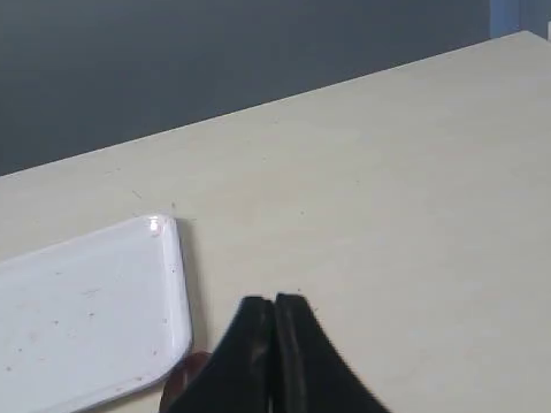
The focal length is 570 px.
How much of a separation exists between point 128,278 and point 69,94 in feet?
1.649

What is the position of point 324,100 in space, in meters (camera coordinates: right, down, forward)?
(0.057, -0.122, 0.649)

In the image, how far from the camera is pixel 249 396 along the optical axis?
7.9 cm

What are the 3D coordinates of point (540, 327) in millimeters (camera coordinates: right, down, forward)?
(151, 69, 329)

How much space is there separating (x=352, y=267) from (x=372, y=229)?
44 millimetres

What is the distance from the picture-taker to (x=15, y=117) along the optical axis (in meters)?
0.860

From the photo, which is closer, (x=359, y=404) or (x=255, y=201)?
(x=359, y=404)

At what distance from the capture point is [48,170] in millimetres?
667

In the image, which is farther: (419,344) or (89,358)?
(89,358)

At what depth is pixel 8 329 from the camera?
0.436 meters

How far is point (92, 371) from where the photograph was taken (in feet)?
1.257

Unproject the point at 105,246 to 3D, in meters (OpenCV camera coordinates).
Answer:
(-0.149, 0.035, 0.500)

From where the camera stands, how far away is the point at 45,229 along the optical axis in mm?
555

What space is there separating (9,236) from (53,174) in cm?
11.5

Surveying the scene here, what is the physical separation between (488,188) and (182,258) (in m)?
0.247

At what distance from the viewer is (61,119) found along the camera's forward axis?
87.4 cm

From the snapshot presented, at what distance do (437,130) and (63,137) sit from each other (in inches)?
23.67

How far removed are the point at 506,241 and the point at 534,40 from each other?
1.187ft

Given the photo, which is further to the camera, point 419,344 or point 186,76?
point 186,76

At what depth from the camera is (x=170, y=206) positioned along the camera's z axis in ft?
1.752

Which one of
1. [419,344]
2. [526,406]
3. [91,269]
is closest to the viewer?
[526,406]

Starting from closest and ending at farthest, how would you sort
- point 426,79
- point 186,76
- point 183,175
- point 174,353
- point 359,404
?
point 359,404 < point 174,353 < point 183,175 < point 426,79 < point 186,76

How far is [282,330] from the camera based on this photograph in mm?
99
